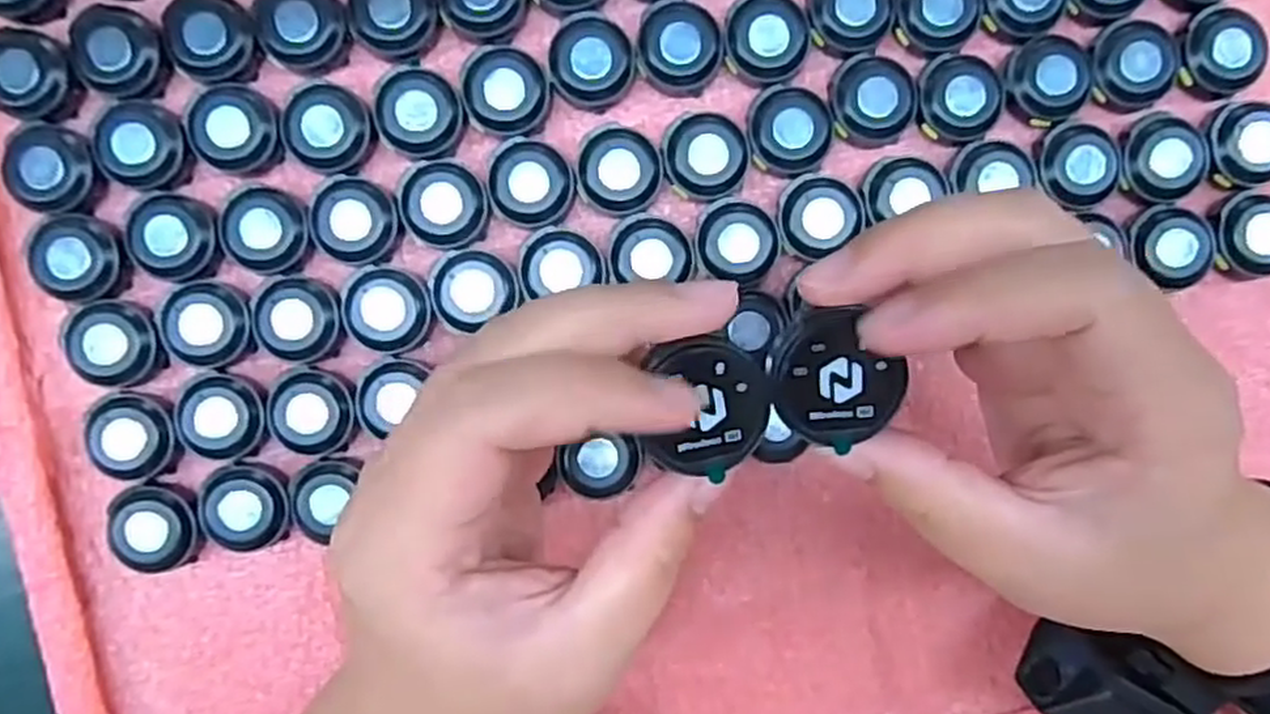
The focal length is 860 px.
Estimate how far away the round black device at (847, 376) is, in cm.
18.4
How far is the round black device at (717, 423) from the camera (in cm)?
18.1
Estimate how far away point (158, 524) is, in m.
0.286
